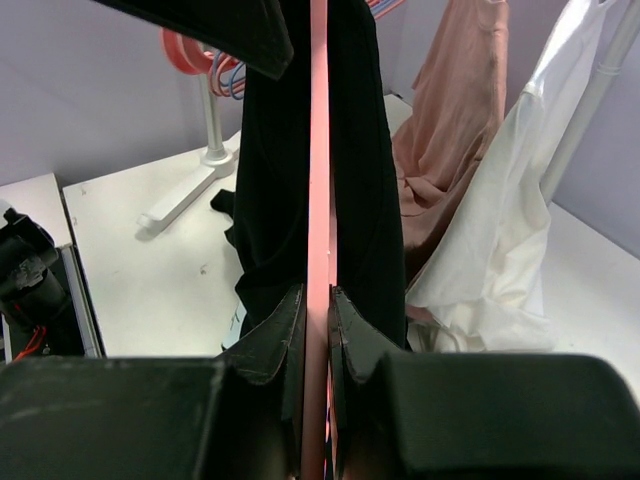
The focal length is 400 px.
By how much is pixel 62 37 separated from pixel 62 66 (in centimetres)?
4.1

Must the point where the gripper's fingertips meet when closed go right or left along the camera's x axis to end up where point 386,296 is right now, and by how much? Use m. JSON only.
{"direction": "right", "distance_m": 0.035}

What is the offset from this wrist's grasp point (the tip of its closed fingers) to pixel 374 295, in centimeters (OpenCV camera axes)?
(2.9, 0.8, 4.9)

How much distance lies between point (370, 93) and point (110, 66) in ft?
1.909

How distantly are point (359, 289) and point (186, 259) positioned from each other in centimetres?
40.4

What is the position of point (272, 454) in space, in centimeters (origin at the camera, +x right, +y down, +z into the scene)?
(-0.7, 3.5, 6.4)

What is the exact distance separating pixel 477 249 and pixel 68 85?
2.037 ft

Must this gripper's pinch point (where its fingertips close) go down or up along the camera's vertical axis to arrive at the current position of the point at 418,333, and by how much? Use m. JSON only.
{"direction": "down", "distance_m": 0.091}

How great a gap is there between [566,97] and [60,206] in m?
0.717

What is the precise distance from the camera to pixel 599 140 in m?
0.592

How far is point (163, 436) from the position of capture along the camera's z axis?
1.17 inches

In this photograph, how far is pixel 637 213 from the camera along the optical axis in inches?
22.87

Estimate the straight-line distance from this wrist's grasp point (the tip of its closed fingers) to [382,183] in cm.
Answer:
6.5

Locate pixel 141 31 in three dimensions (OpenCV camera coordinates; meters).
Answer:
(-0.264, -0.312, 0.588)

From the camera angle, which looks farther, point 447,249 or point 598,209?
point 598,209

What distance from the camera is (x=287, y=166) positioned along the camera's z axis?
0.658 feet

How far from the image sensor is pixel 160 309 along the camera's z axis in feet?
1.603

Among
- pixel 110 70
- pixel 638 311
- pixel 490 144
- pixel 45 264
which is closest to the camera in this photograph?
pixel 490 144

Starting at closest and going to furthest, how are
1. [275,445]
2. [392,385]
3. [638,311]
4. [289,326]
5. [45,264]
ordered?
[392,385] → [275,445] → [289,326] → [45,264] → [638,311]

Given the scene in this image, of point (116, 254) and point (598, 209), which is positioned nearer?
point (116, 254)

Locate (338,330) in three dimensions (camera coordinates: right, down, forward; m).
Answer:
(0.006, 0.023, 0.099)

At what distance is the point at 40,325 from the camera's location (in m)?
0.453

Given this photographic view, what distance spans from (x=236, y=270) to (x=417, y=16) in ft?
2.134

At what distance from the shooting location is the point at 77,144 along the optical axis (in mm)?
652

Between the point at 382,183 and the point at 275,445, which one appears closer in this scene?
the point at 275,445

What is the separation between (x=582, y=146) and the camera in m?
0.617

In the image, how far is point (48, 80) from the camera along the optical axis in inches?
22.56
